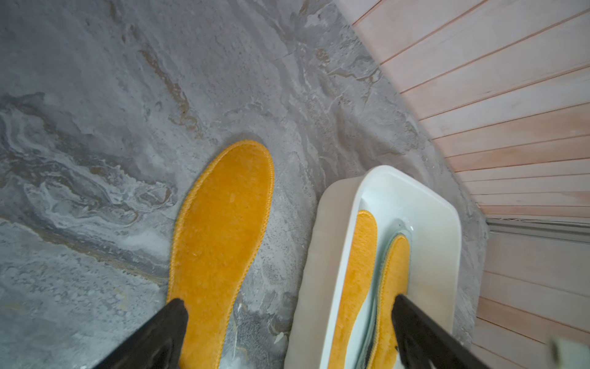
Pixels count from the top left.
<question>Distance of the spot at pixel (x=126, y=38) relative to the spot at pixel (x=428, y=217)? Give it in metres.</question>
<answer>0.38</answer>
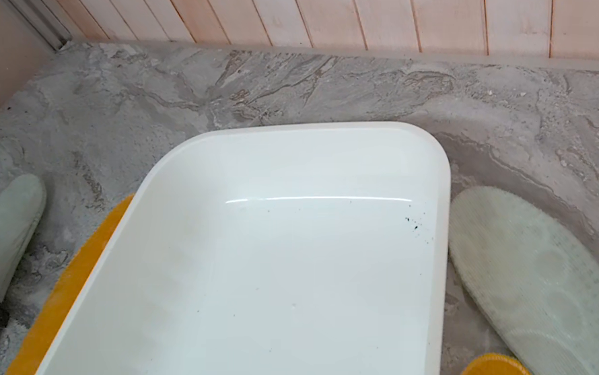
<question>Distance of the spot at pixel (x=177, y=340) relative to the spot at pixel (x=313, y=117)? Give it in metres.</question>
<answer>0.23</answer>
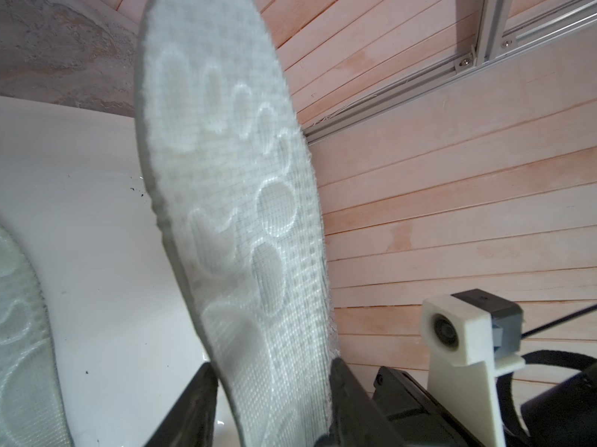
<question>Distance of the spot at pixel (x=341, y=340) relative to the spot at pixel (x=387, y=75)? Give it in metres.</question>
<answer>0.60</answer>
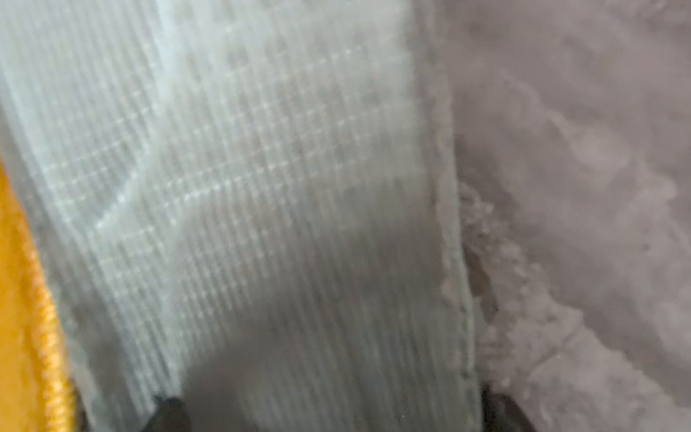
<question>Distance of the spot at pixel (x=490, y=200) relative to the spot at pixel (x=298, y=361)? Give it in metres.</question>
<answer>0.04</answer>
